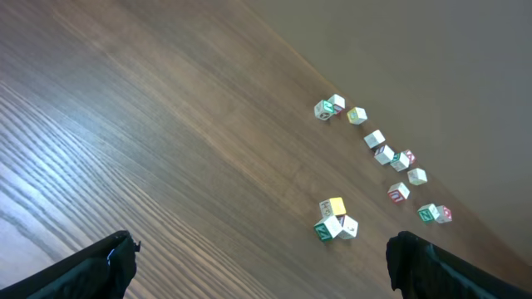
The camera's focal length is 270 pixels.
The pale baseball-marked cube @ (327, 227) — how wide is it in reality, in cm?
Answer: Close to 4.1 cm.
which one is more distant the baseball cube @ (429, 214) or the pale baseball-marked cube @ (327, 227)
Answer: The baseball cube lies farther out.
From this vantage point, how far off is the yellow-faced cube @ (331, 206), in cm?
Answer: Its depth is about 46.7 cm.
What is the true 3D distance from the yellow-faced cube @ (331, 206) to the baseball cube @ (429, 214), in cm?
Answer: Best guess: 30.2 cm.
